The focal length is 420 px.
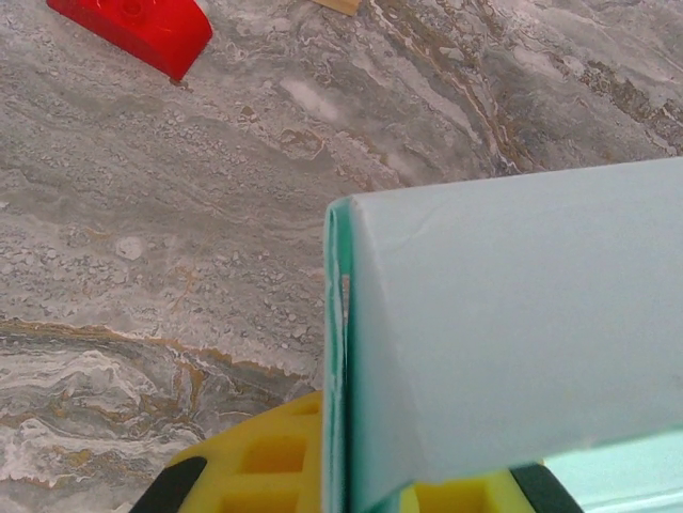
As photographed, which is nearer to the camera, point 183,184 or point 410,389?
point 410,389

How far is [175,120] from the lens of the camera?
0.642ft

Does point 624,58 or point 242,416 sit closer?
point 242,416

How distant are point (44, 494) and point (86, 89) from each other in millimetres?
168

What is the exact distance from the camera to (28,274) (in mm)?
168

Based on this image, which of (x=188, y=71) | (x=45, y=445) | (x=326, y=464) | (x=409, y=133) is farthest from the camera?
(x=409, y=133)

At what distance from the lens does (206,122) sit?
200 millimetres

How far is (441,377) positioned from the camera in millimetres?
67

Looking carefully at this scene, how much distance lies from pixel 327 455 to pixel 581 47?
0.325 m

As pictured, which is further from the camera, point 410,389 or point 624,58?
point 624,58

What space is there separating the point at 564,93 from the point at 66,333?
308 millimetres

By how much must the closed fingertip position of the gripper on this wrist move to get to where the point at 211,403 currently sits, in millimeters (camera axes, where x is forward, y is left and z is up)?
(86, 59, -28)

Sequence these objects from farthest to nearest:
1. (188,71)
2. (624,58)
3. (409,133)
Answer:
(624,58)
(409,133)
(188,71)

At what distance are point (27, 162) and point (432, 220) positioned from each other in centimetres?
17.6

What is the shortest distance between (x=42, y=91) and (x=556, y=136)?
0.912 feet

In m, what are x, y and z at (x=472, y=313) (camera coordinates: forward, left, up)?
(0.076, -0.023, -0.010)

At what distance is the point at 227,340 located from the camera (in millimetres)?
185

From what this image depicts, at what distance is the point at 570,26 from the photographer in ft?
0.933

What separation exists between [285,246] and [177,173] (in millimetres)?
59

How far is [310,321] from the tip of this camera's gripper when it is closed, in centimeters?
10.6

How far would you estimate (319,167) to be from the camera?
21.3 cm

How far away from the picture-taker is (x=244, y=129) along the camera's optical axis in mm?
205

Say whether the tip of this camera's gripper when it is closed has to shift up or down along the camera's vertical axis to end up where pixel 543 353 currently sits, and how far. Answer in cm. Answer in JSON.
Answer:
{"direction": "up", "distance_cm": 1.9}

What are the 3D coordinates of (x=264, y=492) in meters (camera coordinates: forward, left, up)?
(0.058, 0.011, -0.033)

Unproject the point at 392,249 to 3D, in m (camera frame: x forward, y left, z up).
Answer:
(0.090, -0.010, 0.002)

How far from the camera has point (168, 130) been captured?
0.636ft

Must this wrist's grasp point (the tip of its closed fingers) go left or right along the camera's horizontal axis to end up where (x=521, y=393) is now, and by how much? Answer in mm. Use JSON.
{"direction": "right", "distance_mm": 26}
